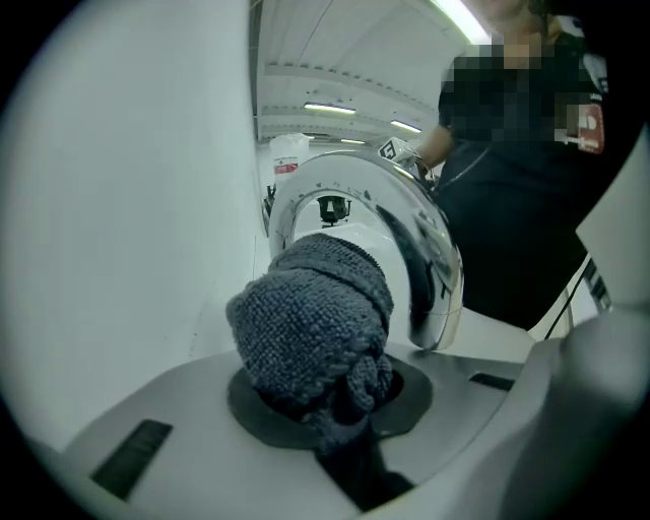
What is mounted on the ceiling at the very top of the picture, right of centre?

A bright strip light

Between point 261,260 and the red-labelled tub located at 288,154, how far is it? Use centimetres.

I get 79.9 cm.

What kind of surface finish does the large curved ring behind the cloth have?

Shiny and mirror-like

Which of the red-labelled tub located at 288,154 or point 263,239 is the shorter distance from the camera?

Point 263,239 is closer to the camera.

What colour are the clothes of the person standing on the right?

The person's clothes are black.

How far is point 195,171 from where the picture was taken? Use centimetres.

11.0 cm or so.

